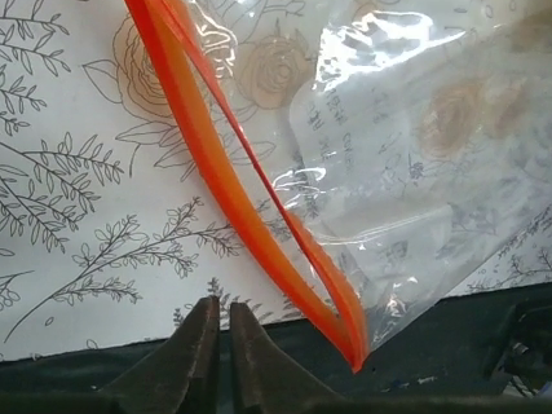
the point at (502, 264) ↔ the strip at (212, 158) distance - 0.24 meters
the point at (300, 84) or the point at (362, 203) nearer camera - the point at (300, 84)
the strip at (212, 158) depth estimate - 0.18 meters
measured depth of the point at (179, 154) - 0.18 meters
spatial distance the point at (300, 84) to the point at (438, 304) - 0.19 meters
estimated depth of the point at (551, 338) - 0.43 meters
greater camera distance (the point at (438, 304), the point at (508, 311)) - the point at (508, 311)
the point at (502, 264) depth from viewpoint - 0.35 meters
